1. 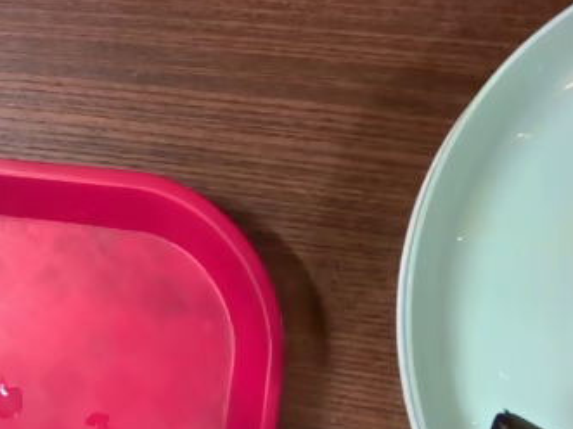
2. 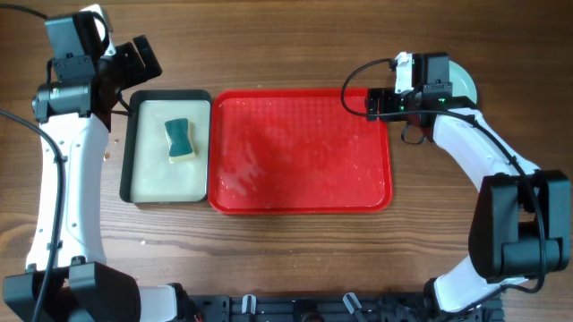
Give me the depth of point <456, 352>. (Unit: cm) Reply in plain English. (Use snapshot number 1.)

The depth is 15.1 centimeters.

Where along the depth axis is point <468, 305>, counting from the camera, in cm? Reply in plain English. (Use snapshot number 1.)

The camera is 15.3 centimeters from point <468, 305>.

